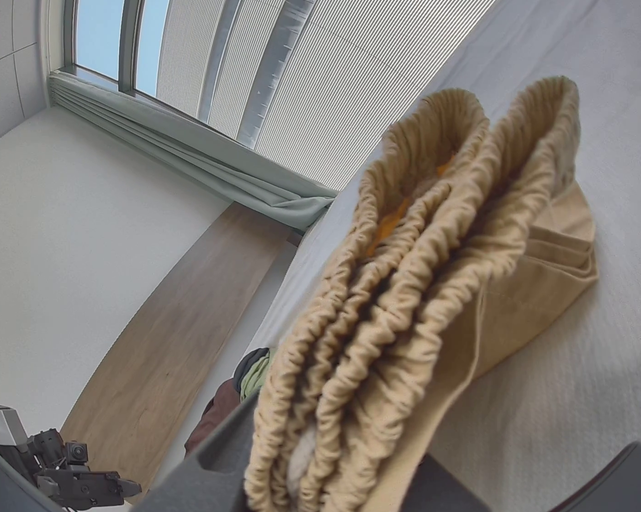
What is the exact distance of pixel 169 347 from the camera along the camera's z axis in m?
0.782

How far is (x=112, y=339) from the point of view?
0.704 m

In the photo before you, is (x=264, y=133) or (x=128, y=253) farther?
(x=264, y=133)

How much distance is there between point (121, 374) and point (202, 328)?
37.5cm

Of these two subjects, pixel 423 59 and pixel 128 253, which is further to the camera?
pixel 128 253

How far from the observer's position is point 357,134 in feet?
3.273

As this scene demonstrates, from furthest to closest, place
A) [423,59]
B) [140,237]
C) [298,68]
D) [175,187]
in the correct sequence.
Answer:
[175,187], [140,237], [298,68], [423,59]

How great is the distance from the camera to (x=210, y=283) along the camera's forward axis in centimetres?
100.6

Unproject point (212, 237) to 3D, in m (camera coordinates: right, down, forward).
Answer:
(-0.552, -0.099, 1.138)

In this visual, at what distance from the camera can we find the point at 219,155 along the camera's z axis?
3.632 feet

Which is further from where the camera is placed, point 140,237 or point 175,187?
point 175,187

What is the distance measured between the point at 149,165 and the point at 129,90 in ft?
2.024

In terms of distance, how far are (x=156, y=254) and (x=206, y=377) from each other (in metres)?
0.623

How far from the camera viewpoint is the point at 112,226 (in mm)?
935

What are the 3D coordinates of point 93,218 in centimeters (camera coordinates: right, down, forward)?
(-115.9, -20.3, 89.9)

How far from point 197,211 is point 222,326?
67.8 centimetres

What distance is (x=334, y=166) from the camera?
112.8 centimetres

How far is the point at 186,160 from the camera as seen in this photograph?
1.139 m

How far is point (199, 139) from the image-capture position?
1.070 m

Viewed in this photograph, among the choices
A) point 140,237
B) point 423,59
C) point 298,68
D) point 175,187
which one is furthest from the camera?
point 175,187

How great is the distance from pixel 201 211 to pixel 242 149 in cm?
42.2

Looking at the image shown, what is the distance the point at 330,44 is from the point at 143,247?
1.228m

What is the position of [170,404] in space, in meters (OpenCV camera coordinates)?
(-0.540, 0.540, 0.672)
